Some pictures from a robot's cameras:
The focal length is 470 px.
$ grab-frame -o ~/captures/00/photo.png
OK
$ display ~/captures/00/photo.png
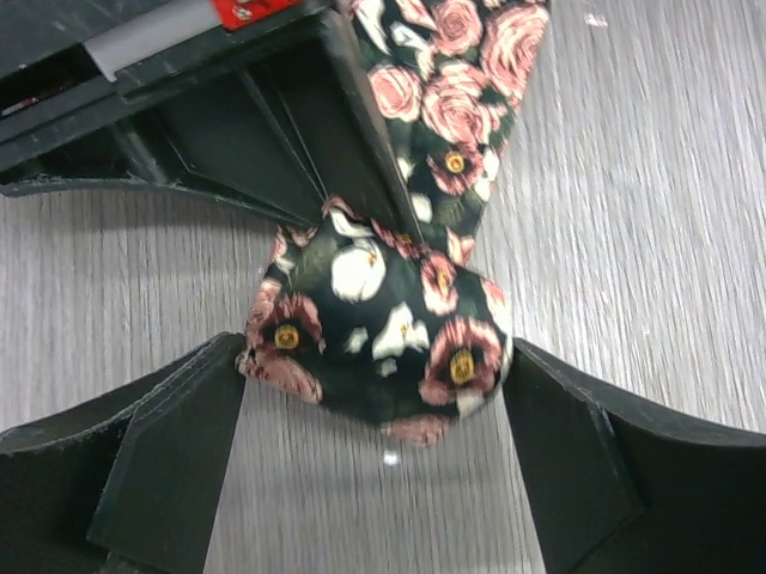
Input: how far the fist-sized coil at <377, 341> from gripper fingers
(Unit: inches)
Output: 1.0
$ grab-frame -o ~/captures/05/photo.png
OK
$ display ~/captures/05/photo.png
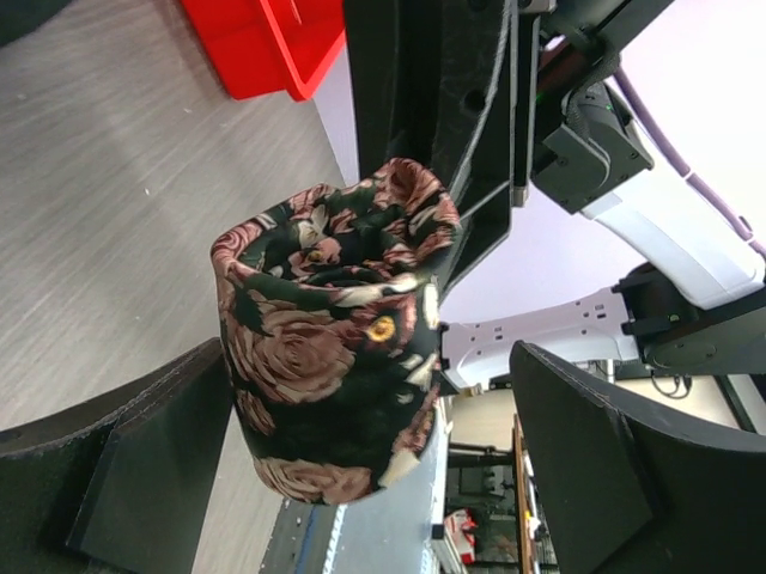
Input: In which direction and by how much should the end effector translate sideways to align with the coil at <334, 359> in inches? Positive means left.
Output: +0.3
